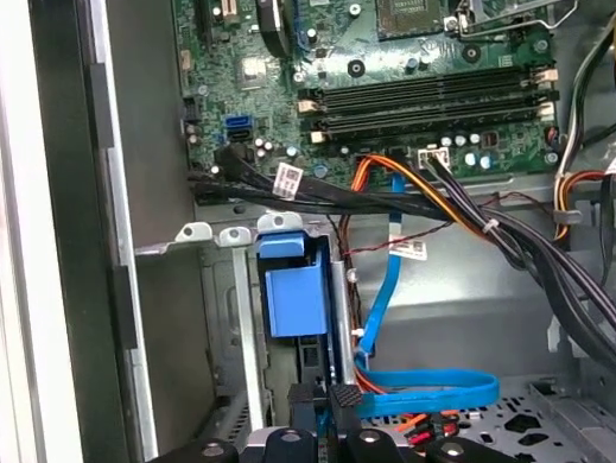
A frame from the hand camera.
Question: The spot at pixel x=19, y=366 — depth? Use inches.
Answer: ~14.5 inches

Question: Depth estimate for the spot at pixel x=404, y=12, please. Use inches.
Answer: ~12.2 inches

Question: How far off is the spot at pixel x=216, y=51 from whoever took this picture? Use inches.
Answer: ~12.7 inches

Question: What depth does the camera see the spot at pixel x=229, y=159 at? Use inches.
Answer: ~10.7 inches

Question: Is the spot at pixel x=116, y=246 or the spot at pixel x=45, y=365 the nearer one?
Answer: the spot at pixel x=116, y=246

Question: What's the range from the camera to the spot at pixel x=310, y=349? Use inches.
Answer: ~7.4 inches

